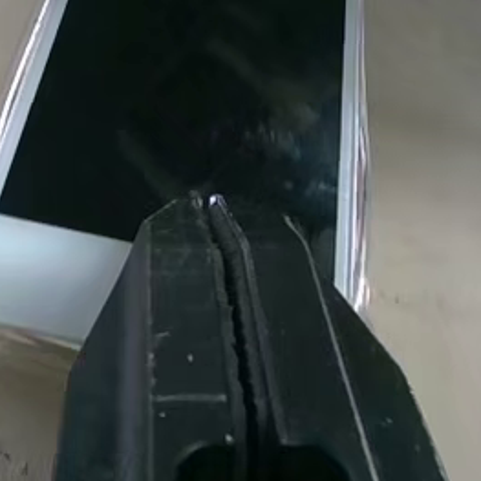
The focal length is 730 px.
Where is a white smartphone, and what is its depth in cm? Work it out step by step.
Location: (191, 61)
Edges: (10, 90), (363, 95)
Size in pixels = sqrt((363 - 10)^2 + (95 - 90)^2) = 353 px
Actual size ≈ 5.9 cm
Distance from the camera = focal length * actual size / size in pixels = 730 * 5.9 / 353 = 12.2 cm
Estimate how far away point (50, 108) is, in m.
0.11
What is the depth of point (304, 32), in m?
0.13
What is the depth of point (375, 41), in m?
0.14
